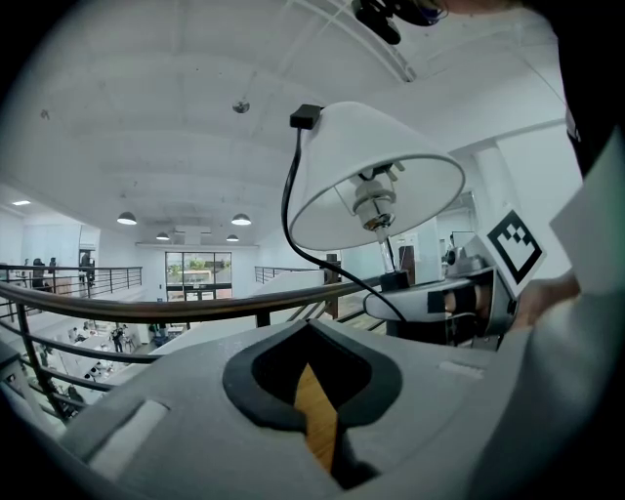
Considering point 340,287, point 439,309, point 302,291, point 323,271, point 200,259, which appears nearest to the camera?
point 439,309

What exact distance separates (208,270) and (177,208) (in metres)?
3.024

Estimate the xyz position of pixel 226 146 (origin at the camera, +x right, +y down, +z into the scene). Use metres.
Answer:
(-1.864, -2.217, 2.562)

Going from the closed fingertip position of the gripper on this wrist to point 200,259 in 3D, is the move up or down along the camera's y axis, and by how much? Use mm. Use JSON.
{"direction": "down", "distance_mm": 427}

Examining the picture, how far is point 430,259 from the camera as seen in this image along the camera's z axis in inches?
108.50

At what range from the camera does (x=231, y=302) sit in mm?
527

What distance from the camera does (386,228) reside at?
181mm

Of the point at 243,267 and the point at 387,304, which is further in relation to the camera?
the point at 243,267

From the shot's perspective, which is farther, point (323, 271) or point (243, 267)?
point (243, 267)

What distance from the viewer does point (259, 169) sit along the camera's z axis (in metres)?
3.536

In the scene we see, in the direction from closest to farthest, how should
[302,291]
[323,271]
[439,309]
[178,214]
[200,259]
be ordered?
[439,309] → [302,291] → [323,271] → [178,214] → [200,259]

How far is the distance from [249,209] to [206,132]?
11.336 ft

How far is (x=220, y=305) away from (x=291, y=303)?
316mm

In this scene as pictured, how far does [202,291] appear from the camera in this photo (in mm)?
5808

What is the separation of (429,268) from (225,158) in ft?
17.550

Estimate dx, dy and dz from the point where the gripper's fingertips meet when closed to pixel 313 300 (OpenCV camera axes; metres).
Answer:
(0.003, 0.216, 0.632)

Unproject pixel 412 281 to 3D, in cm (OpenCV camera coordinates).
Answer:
(118.9, 39.2, 152.4)

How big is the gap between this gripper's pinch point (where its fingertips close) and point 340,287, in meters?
0.778

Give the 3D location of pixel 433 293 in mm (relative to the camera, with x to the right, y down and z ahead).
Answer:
(111, 41, 109)

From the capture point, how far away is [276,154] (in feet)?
10.198

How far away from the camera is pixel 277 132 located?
245.6 centimetres

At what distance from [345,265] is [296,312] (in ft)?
9.242

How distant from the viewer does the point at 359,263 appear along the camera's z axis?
166.89 inches

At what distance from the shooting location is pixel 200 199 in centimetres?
429.6

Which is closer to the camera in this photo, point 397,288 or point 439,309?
point 439,309

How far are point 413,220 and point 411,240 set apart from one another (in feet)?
11.924

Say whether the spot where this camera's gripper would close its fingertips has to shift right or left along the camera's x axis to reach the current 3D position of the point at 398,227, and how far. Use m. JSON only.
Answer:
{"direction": "right", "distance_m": 0.148}
